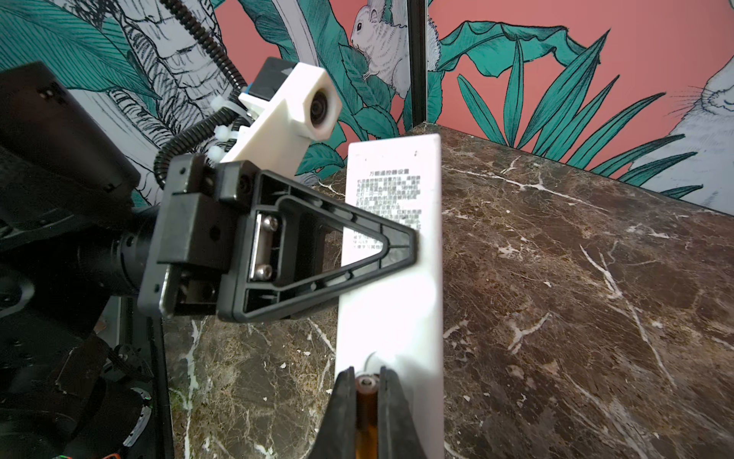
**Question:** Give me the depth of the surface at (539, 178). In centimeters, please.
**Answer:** approximately 47.0 centimeters

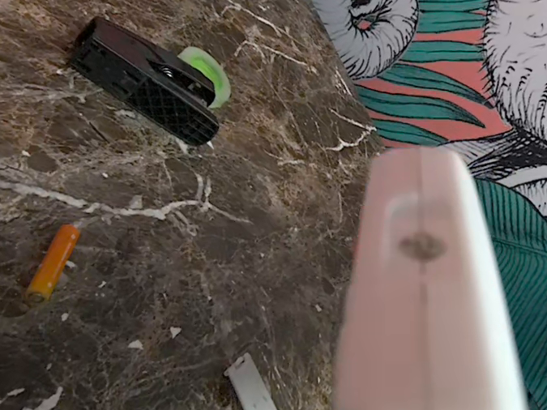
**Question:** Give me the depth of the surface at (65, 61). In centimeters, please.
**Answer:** approximately 41.0 centimeters

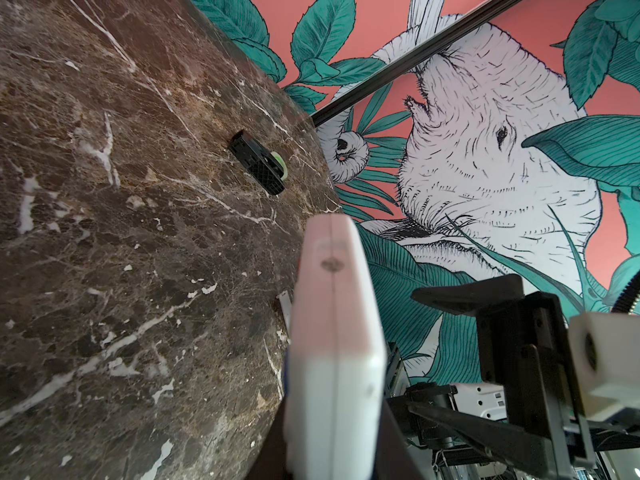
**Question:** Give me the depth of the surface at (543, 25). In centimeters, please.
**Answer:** approximately 66.8 centimeters

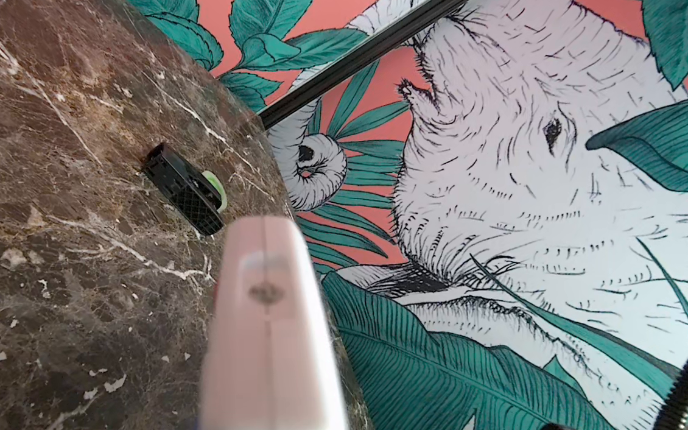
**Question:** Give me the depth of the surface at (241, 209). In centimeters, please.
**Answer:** approximately 58.5 centimeters

